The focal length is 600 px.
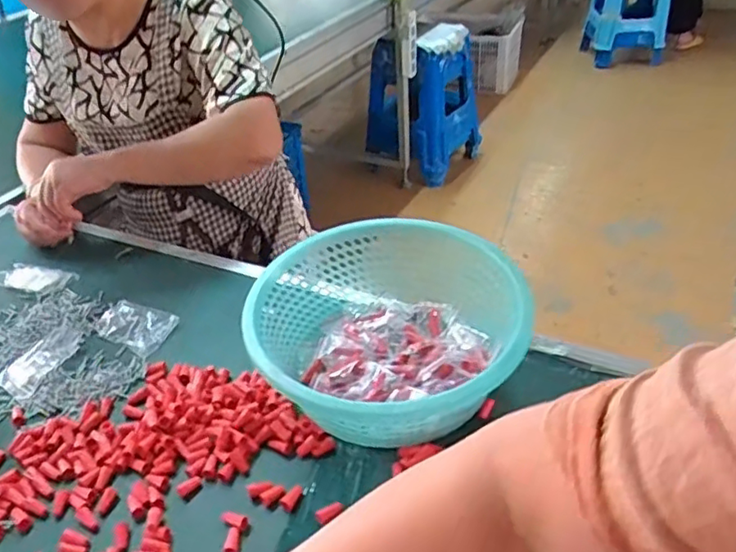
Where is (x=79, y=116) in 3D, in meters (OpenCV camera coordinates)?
(-0.466, -0.257, 0.939)

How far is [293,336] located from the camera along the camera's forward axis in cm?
67.3

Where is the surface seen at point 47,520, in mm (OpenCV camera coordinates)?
(-294, 224, 532)

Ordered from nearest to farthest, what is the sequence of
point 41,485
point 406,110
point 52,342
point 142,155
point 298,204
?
point 41,485 → point 52,342 → point 142,155 → point 298,204 → point 406,110

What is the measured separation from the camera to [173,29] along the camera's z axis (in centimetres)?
85.5

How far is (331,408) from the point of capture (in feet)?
1.620

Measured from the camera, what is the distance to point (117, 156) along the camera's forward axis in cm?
79.2

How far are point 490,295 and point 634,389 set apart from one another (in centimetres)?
37.2

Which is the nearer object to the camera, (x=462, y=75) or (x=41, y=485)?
(x=41, y=485)

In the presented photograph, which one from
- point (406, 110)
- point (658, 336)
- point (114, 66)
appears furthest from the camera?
point (406, 110)

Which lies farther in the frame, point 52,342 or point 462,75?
point 462,75

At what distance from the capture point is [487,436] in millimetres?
334

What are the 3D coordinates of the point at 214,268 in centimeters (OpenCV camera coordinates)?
(-21.7, -1.1, 83.3)

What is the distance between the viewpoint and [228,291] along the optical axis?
81.3 centimetres

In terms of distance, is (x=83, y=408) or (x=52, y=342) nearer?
(x=83, y=408)

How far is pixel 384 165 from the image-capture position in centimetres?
256.4

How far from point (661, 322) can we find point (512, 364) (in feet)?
5.189

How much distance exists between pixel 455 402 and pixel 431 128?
80.10 inches

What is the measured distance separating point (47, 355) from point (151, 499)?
251 mm

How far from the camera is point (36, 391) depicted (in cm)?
65.1

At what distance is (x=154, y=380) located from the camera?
65.8cm

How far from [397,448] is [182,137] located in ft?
1.652

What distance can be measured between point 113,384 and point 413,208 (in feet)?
6.818
